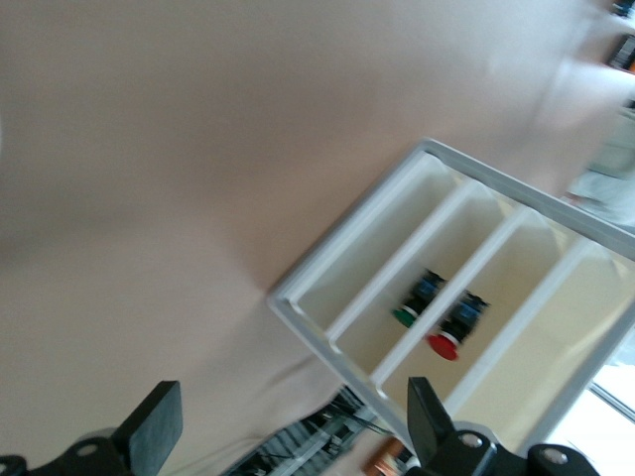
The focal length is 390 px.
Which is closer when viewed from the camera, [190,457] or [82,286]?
[82,286]

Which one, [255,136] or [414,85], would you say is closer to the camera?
[255,136]

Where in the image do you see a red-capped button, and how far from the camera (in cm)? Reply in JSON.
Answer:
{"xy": [444, 344], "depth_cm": 43.6}

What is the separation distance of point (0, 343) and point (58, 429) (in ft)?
0.438

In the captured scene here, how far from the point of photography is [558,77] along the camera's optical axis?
68.7 centimetres

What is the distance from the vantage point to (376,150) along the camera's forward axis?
0.440 m

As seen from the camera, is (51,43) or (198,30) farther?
(198,30)

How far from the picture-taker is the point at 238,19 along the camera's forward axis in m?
0.250

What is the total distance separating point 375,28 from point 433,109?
6.52 inches

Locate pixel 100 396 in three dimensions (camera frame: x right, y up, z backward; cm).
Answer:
(-20.9, -14.6, -36.2)

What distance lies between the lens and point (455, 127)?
53.5 cm

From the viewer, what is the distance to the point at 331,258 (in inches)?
17.72

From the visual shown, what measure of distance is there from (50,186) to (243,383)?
39.2 centimetres

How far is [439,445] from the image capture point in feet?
0.363

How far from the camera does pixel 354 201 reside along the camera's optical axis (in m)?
0.468

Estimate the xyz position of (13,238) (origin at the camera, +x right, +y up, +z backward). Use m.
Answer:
(-0.188, 0.002, -0.234)

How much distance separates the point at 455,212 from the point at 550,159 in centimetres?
68.2

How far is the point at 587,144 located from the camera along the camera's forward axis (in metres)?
1.140
